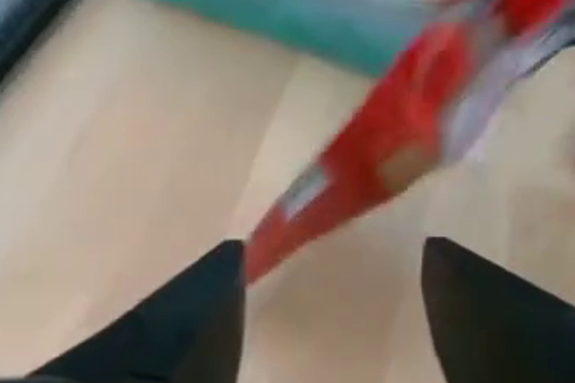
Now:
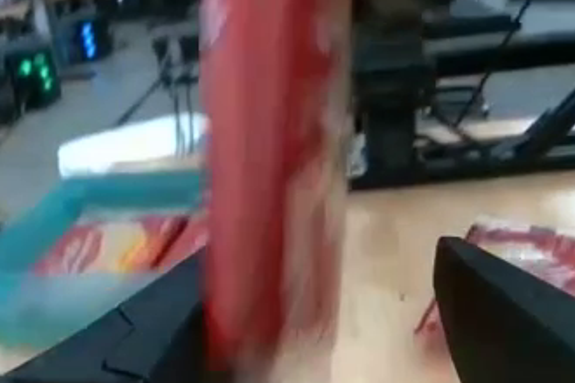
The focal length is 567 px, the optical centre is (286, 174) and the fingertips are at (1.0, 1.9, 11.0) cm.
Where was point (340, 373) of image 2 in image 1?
[490, 149]
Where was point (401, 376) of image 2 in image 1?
[554, 176]
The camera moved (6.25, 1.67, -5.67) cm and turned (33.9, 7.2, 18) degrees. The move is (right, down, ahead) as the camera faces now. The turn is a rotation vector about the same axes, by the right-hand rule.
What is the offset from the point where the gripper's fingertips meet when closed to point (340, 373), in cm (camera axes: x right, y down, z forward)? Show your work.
Same point in image 1: (490, 149)
Lens distortion: small
Without the rotation = (490, 149) rotated by (-33.9, -7.2, -18) degrees = (470, 445)
Parallax in x = 470 - 340 = 130 px
Pixels from centre = 470 - 286 = 184 px
Depth = (focal length * move right - pixels from centre * move ahead) / parallax = (567 * 6.25 - 184 * (-5.67)) / 130 = (3543.75 - (-1043.28)) / 130 = 4587.03 / 130 = 35.3 cm
Right of the camera = (x - centre x) * depth / focal length = (340 - 286) * 35.3 / 567 = 3.4 cm
Down from the camera = (y - centre y) * depth / focal length = (373 - 174) * 35.3 / 567 = 12.4 cm
From the fingertips = (right, down, depth) - fingertips = (3.4, 12.4, 35.3) - (1.0, 1.9, 11.0) = (2.4, 10.5, 24.3) cm
Between the fingers? no
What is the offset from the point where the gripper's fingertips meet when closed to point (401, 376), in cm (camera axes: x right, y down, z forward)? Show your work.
Same point in image 1: (554, 176)
Lens distortion: small
Without the rotation = (554, 176) rotated by (-33.9, -7.2, -18) degrees = (546, 450)
Parallax in x = 546 - 401 = 145 px
Pixels from centre = 546 - 286 = 260 px
Depth = (focal length * move right - pixels from centre * move ahead) / parallax = (567 * 6.25 - 260 * (-5.67)) / 145 = (3543.75 - (-1474.2)) / 145 = 5017.95 / 145 = 34.6 cm
Right of the camera = (x - centre x) * depth / focal length = (401 - 286) * 34.6 / 567 = 7.0 cm
Down from the camera = (y - centre y) * depth / focal length = (376 - 174) * 34.6 / 567 = 12.3 cm
From the fingertips = (right, down, depth) - fingertips = (7.0, 12.3, 34.6) - (1.0, 1.9, 11.0) = (6.0, 10.4, 23.6) cm
Between the fingers? no
